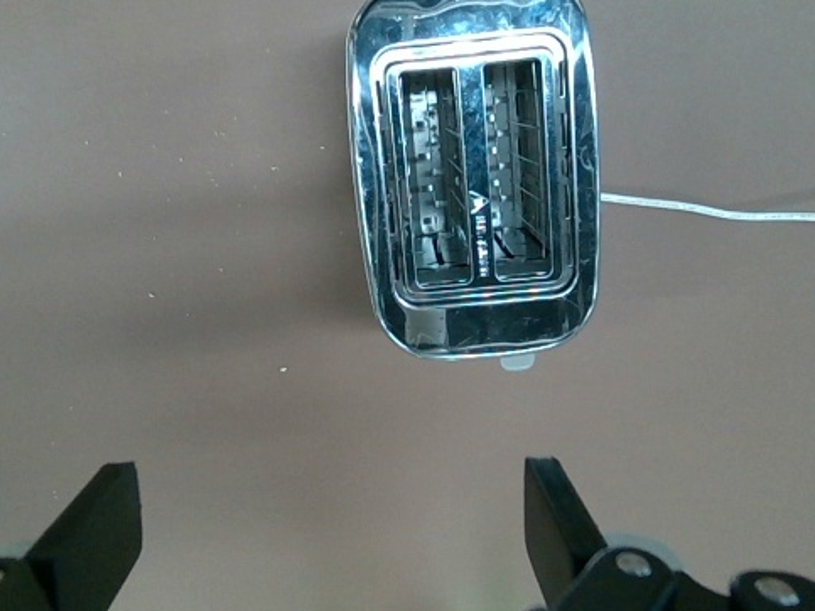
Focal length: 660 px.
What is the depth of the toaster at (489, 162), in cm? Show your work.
Actual size ≈ 15.4 cm
Edges: (352, 178), (597, 150)
Apparent size = sqrt((597 - 352)^2 + (178 - 150)^2) = 247 px
Depth = focal length * actual size / apparent size = 660 * 15.4 / 247 = 41.1 cm
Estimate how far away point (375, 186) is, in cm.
41.5
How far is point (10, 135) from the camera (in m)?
0.60
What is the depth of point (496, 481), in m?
0.65
